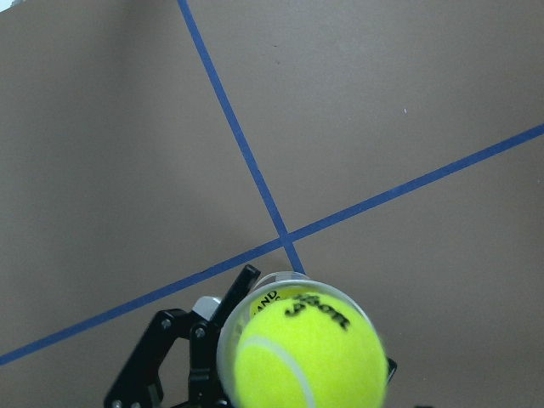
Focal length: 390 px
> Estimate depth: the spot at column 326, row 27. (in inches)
17.4 inches
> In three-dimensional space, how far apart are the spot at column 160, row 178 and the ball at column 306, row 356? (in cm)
32.3 centimeters
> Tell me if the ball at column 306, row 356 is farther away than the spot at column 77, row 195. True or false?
false
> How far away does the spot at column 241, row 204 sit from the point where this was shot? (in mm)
426 millimeters
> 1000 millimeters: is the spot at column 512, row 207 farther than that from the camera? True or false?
false
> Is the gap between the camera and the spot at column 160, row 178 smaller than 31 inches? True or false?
true
